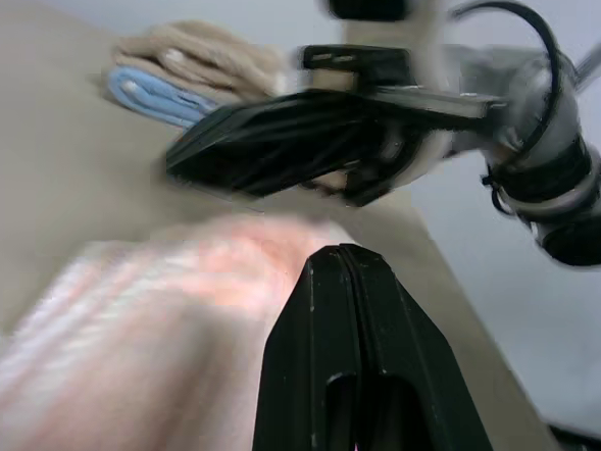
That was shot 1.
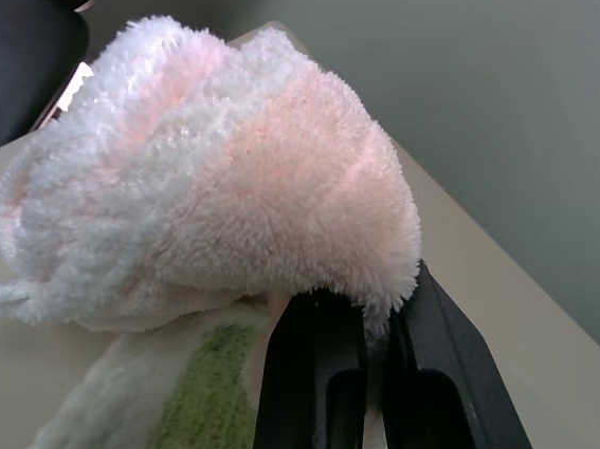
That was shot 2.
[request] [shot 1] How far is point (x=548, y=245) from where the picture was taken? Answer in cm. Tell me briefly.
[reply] Its depth is about 30.3 centimetres.
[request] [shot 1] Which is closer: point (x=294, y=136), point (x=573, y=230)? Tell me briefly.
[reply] The closer one is point (x=294, y=136).
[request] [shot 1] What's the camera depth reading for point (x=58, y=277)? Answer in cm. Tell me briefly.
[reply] About 16.9 centimetres from the camera.
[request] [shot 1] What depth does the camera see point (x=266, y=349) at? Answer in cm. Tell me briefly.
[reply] Maybe 7.0 centimetres.
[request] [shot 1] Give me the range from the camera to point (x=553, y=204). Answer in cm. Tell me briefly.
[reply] Point (x=553, y=204) sits about 26.8 centimetres away.
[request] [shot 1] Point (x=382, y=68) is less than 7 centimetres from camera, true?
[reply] no
